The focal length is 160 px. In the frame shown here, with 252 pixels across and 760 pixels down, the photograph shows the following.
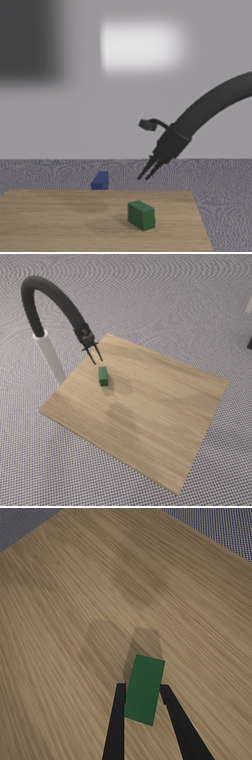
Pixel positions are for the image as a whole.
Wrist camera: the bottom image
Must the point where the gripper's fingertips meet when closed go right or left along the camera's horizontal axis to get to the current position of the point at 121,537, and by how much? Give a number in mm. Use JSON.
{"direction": "left", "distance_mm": 25}

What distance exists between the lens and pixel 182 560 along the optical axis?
34.6 cm

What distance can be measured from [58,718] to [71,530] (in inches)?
18.71

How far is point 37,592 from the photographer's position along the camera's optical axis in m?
0.397

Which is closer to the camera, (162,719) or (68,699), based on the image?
(162,719)

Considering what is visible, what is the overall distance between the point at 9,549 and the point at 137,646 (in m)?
0.497

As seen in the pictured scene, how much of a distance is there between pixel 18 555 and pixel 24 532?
6.572 ft

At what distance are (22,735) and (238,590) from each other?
47.2 centimetres

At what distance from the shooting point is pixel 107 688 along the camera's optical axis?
28.2 centimetres

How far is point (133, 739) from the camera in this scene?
0.248m

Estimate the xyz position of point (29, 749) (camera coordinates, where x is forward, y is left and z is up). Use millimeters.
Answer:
(272, 164, -196)

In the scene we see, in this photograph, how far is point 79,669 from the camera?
0.999 ft

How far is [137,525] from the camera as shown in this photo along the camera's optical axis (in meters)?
0.410

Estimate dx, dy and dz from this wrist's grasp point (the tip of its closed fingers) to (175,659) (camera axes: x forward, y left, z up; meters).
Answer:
(0.137, -0.071, 0.002)

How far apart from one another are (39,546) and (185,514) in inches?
63.59

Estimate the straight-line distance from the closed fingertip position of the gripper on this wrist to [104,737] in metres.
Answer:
0.174

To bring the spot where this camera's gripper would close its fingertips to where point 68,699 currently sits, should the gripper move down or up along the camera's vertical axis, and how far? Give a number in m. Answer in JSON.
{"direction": "down", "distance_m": 0.072}

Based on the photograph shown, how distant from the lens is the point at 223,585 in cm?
30.7

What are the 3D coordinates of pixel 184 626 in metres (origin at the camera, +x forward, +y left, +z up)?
(0.294, -0.107, 0.014)

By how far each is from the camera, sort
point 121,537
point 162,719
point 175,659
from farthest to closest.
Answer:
1. point 121,537
2. point 175,659
3. point 162,719

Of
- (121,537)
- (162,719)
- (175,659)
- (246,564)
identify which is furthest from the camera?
(121,537)

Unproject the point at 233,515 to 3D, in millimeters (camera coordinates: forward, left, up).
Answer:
(1415, -948, 1048)

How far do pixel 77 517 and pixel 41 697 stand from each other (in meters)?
0.491

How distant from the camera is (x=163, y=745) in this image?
0.780 feet

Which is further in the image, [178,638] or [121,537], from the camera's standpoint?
[121,537]

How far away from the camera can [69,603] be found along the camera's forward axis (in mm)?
364

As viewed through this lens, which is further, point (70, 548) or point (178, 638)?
point (70, 548)
